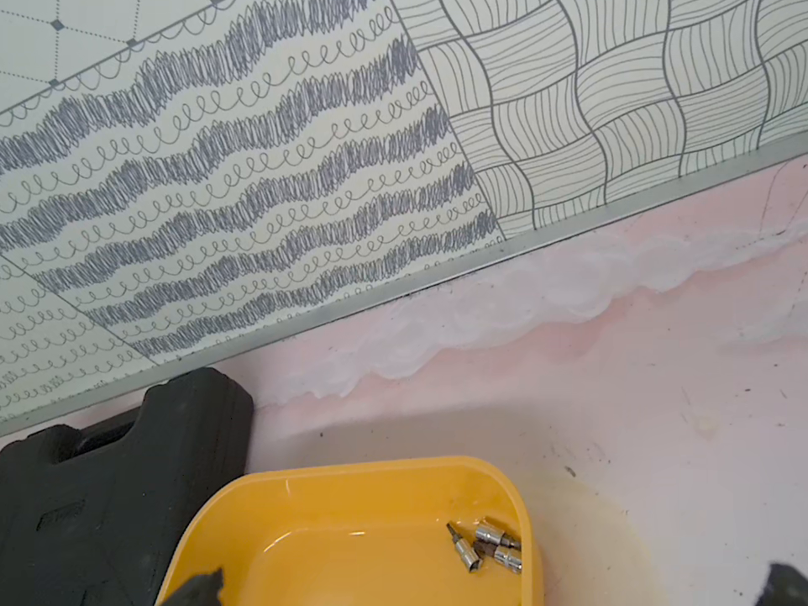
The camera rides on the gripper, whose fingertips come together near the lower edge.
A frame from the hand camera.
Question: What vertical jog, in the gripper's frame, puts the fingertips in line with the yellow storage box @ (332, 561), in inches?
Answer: 9.9 down

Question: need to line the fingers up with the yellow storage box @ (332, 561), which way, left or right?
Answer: left

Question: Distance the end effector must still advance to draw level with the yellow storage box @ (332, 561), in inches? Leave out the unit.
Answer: 8.1

